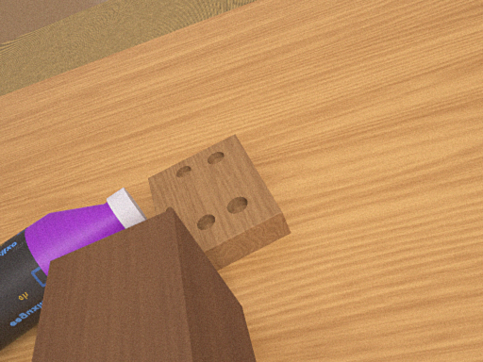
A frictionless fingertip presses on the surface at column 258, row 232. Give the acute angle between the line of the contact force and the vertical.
roughly 90°
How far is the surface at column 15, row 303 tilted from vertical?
roughly 20°
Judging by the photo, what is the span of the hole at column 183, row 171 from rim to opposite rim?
roughly 1 centimeter
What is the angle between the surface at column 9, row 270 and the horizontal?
roughly 32°
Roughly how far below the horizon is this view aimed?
roughly 41°
